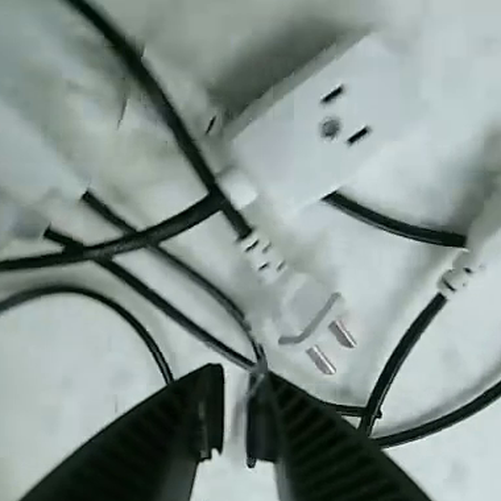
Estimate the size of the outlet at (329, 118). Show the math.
Physical size: about 5.3 cm
Edges: (252, 180), (404, 60)
Size in pixels = sqrt((404 - 252)^2 + (180 - 60)^2) = 194 px
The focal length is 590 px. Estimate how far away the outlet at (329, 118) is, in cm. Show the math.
Distance from the camera = focal length * physical size / size in pixels = 590 * 5.3 / 194 = 16.1 cm
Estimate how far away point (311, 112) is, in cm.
16.3
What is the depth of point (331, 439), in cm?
11.0
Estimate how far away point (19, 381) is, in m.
0.214
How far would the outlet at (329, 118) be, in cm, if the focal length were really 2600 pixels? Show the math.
Distance from the camera = focal length * physical size / size in pixels = 2600 * 5.3 / 194 = 71.0 cm
